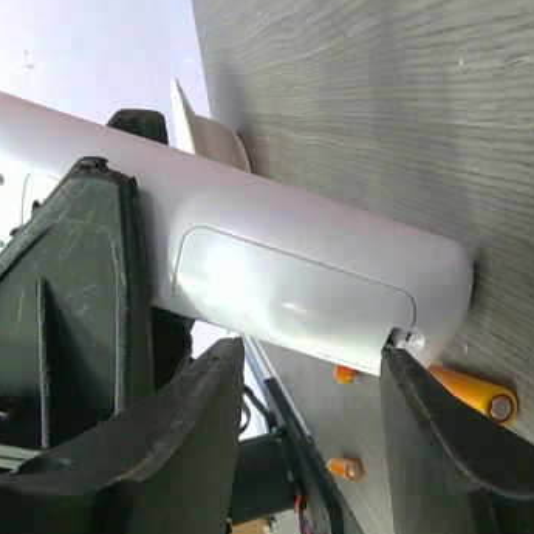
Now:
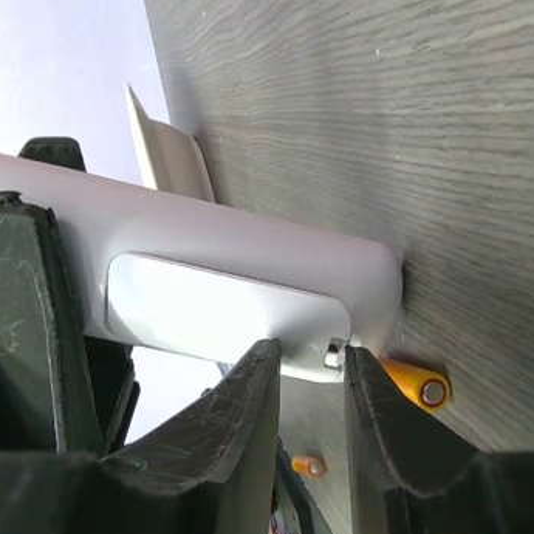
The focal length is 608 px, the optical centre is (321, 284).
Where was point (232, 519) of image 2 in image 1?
on the gripper
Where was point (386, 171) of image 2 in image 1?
[460, 182]
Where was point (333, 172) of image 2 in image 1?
[397, 179]
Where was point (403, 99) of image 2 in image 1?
[486, 112]
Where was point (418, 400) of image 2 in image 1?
[486, 412]
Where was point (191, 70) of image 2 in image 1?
[239, 67]
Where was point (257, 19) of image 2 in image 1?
[321, 21]
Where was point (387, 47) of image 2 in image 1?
[473, 58]
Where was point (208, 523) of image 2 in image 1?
on the gripper
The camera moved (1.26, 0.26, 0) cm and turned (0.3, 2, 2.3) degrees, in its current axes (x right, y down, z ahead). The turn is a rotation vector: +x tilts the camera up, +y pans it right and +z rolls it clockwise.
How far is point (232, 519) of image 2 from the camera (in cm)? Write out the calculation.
Same point in image 1: it moves with the camera, so can't triangulate
Estimated depth ≈ 7.3 cm
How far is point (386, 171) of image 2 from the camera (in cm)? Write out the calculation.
Same point in image 1: (460, 182)
Lens distortion: small
Without the rotation = (460, 182) rotated by (-0.3, -2, -2.3) degrees = (434, 181)
Shift in x = 434 − 386 = 48 px
Pixels from centre = 434 − 321 = 113 px
Depth = (focal length × move right − pixels from centre × move ahead) / shift = (608 × 1.26 − 113 × 0) / 48 = (766.08 − 0) / 48 = 766.08 / 48 = 16.0 cm
